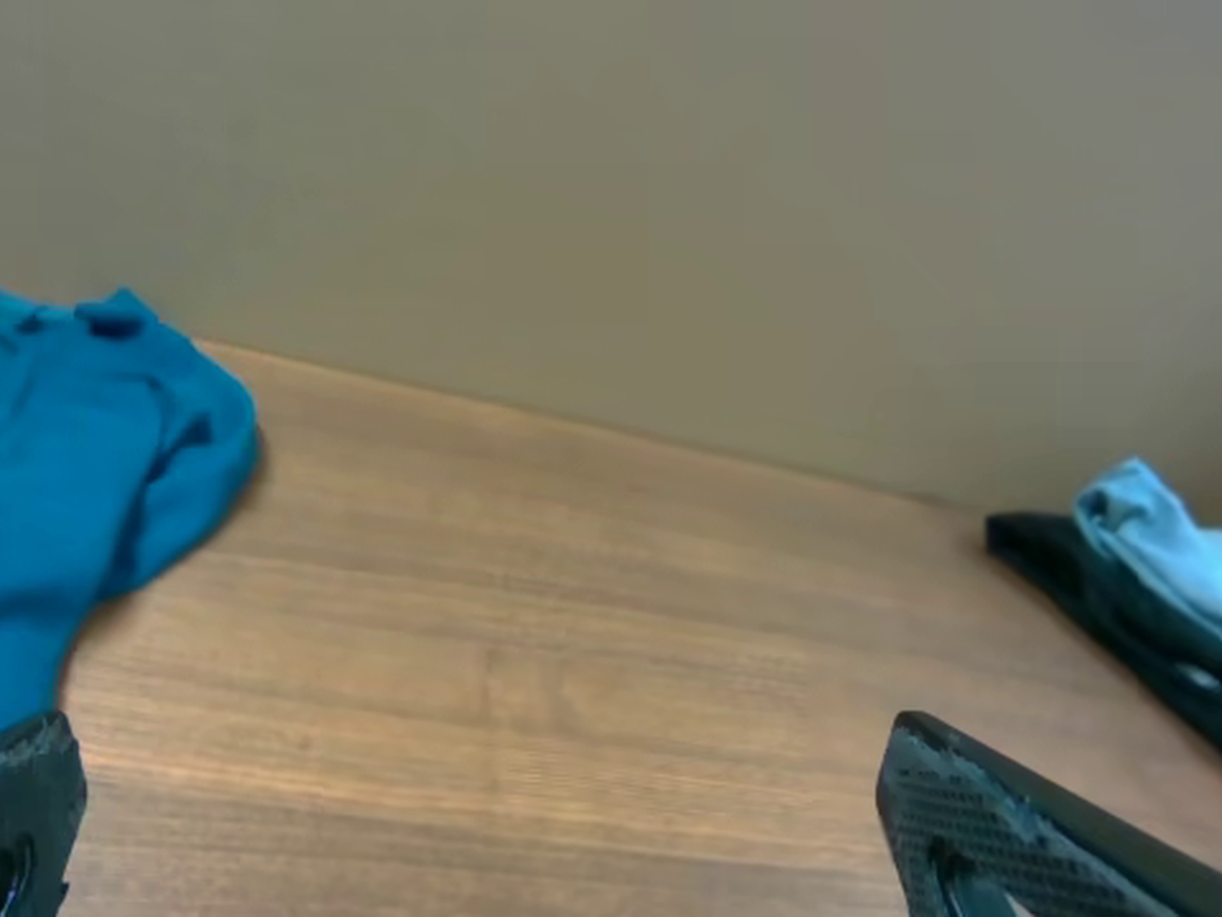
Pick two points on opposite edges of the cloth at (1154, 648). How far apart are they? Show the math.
Actual size ≈ 4.7 cm
Opposite edges: (1135, 671), (1181, 617)
Size in pixels = √((1181 - 1135)² + (671 - 617)²) = 71 px
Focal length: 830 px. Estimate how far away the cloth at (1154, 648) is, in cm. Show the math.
Distance = focal length × actual size / size in pixels = 830 × 4.7 / 71 = 54.9 cm
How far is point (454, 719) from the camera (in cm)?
34.7
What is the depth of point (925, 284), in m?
0.605
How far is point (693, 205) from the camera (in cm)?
56.4
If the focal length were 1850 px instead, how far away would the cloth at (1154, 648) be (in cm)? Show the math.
Distance = focal length × actual size / size in pixels = 1850 × 4.7 / 71 = 122.5 cm
